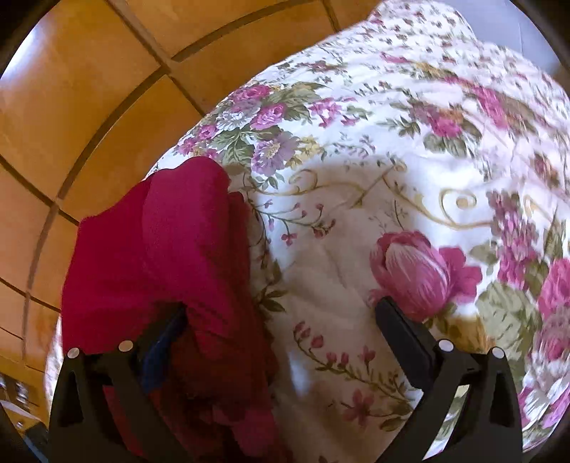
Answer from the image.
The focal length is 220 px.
Determine whether pixel (404, 68) is positioned farther from the camera than pixel (305, 68). Yes or no?
=> no
Given 50 millimetres, is pixel (314, 310) nearer the camera than that? Yes or no?
=> no
How far away from the viewer does pixel (268, 377) sit?
=> 107 millimetres
Tell me: pixel (309, 151) or pixel (409, 396), which is nearer the camera?
=> pixel (409, 396)
If I'm looking through this camera, how far away is pixel (330, 313)?
=> 112 millimetres
How far is it from pixel (314, 310) over to pixel (404, 68)?
=> 329 millimetres
Judging from the image, how far is pixel (309, 151) from pixel (330, 313)?
=> 139 millimetres
Distance of pixel (305, 68) relative to pixel (409, 396)?
=> 412 millimetres
